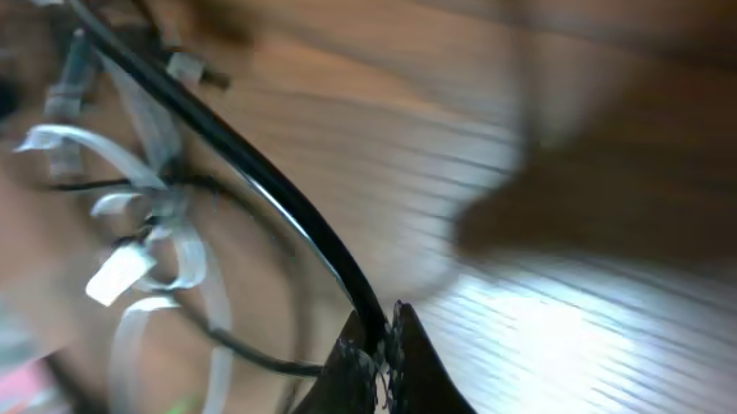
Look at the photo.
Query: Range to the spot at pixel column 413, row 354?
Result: ~70 millimeters
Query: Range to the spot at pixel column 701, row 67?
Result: ~64 millimeters
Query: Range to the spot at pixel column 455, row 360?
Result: ~120 millimeters
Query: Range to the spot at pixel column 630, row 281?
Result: ~83 millimeters
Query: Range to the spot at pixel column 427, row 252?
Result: ~111 millimeters
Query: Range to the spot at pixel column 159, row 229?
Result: ~200 millimeters
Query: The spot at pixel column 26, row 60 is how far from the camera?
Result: ~220 millimeters
